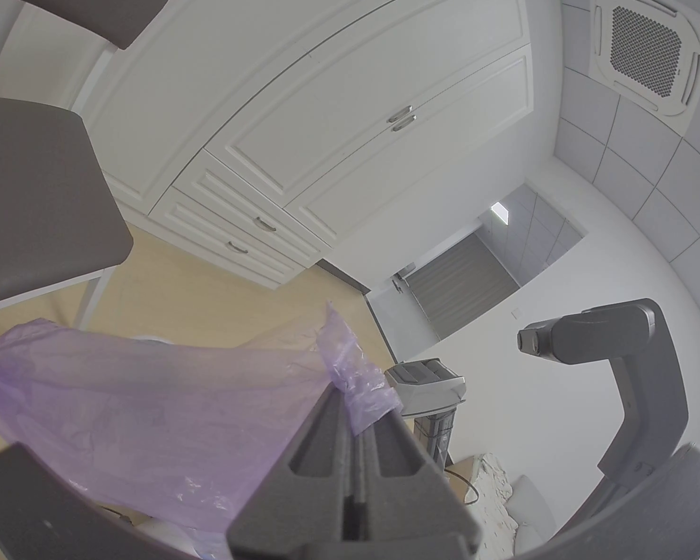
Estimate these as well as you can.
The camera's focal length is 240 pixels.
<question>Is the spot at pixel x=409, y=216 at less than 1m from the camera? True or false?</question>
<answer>false</answer>
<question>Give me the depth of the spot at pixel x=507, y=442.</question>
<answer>1.69m</answer>
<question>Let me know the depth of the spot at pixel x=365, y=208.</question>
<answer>1.14m</answer>
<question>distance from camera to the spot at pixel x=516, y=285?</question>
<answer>5.62m</answer>
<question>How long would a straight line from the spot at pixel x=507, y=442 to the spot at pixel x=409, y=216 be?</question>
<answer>2.22m</answer>
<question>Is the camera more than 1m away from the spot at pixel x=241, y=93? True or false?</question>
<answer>false</answer>
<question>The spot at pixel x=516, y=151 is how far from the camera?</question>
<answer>1.91m</answer>
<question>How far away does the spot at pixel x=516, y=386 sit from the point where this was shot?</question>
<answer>1.81m</answer>
